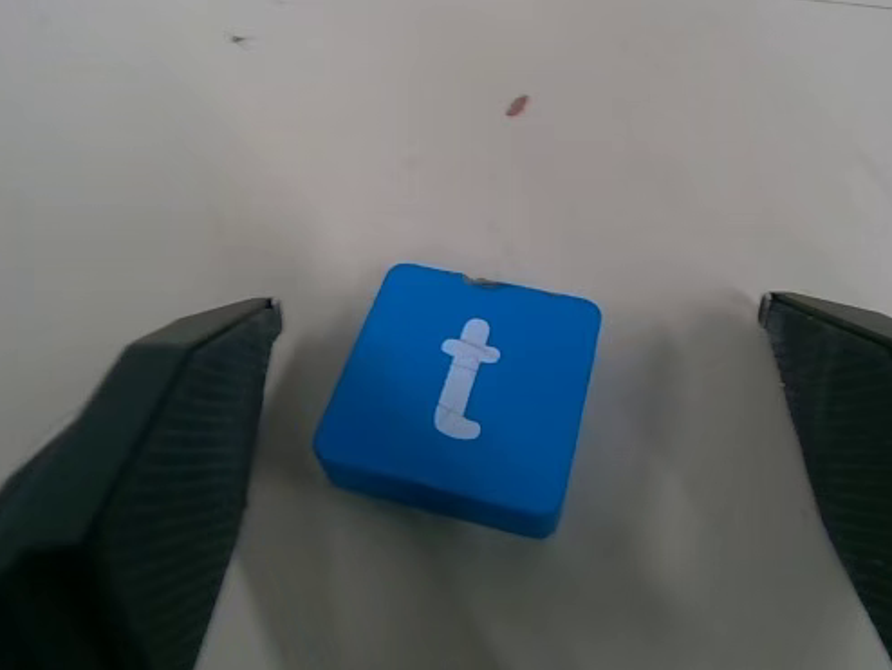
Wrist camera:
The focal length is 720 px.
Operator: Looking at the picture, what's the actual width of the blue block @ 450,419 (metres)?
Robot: ~0.031 m.
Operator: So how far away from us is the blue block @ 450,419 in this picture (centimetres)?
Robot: ~8.8 cm.
